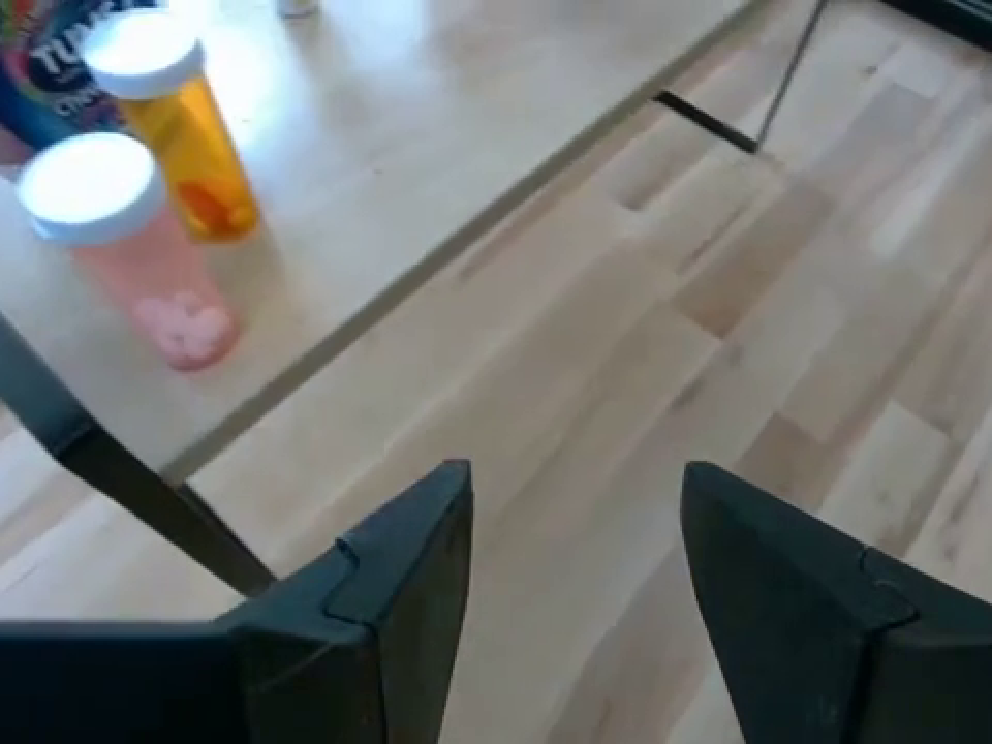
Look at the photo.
fingertip advance needed to reach the pinkish bottle at pixel [135, 249] - 4.9 centimeters
TCP correction for the orange bottle at pixel [184, 125] - left by 9.9 centimeters and up by 5.8 centimeters
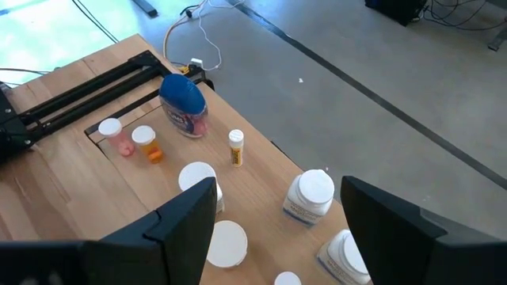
fingertip advance needed to reach the thin yellow vial - 20.2 centimeters
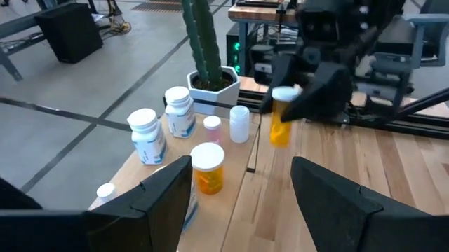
fingertip advance needed to reach the white cap at pixel [283, 93] - 13.0 centimeters
